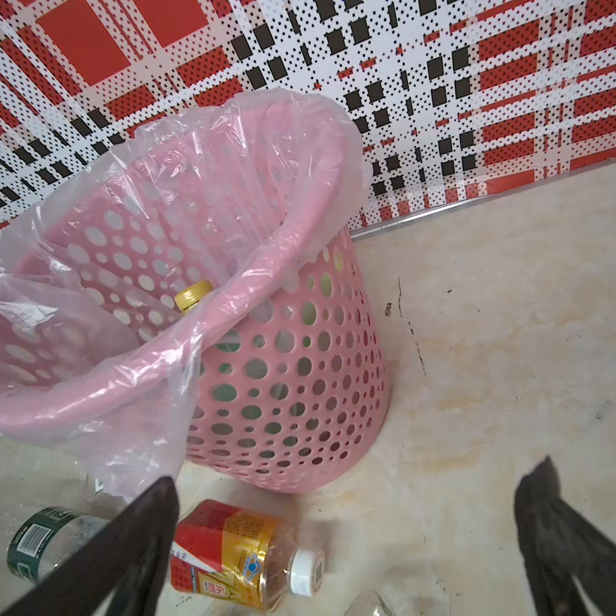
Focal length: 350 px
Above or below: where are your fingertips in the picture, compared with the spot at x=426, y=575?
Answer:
The fingertips appear above the spot at x=426, y=575 in the picture.
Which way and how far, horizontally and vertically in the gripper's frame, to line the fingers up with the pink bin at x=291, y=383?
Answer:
Shift 3.2 centimetres left and 5.0 centimetres down.
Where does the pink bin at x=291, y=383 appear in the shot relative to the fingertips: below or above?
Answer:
The pink bin at x=291, y=383 appears above the fingertips in the shot.
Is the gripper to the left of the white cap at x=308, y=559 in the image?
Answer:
no
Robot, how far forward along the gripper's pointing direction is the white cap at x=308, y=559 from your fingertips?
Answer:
The white cap at x=308, y=559 is 9.9 centimetres ahead.
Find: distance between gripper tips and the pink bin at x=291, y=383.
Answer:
The pink bin at x=291, y=383 is 12.4 centimetres away.
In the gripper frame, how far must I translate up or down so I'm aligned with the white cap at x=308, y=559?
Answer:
Offset is 20.6 centimetres down.
